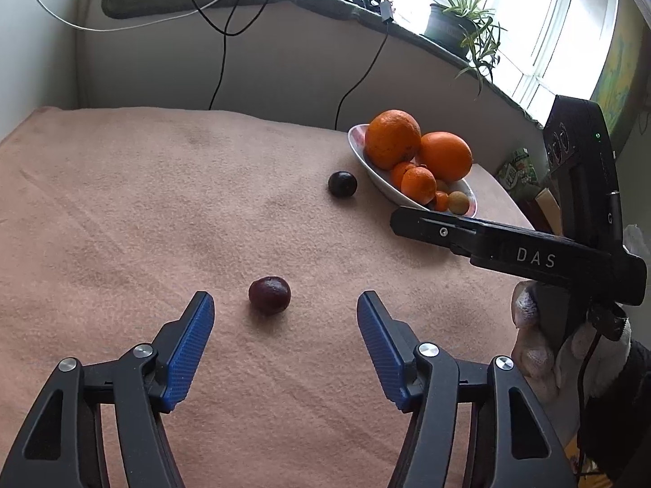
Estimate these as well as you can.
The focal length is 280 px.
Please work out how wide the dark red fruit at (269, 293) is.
2.4cm
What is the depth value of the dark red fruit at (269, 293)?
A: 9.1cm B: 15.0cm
B
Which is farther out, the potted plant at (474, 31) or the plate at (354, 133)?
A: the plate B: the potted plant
B
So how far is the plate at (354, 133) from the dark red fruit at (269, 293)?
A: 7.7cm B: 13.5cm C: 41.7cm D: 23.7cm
D
